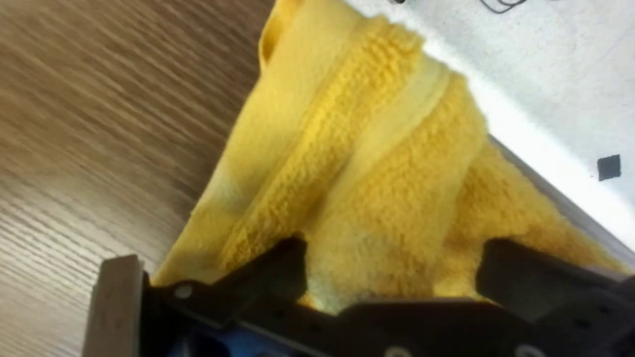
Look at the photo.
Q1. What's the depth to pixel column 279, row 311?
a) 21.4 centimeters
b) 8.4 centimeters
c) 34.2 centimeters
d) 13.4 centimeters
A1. b) 8.4 centimeters

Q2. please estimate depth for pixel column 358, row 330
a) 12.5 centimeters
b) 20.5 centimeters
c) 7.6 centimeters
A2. c) 7.6 centimeters

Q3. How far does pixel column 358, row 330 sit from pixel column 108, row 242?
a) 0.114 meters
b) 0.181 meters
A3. a) 0.114 meters

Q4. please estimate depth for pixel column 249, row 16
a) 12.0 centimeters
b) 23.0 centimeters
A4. a) 12.0 centimeters

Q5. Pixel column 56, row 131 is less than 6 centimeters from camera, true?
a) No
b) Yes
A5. a) No

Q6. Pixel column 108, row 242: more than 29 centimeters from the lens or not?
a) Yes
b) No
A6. b) No

